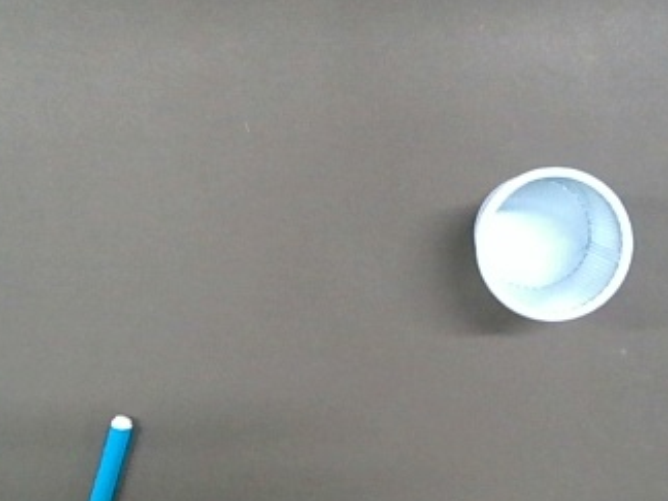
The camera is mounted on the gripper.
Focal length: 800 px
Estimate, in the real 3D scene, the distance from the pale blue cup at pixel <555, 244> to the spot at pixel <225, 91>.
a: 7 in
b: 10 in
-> b
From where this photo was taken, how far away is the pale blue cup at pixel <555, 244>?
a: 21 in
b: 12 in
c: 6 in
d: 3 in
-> a
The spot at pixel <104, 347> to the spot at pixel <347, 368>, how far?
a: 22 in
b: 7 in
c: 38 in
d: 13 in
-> b
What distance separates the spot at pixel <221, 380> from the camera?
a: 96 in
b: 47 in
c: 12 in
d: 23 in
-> d
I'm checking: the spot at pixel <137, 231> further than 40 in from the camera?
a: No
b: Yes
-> a
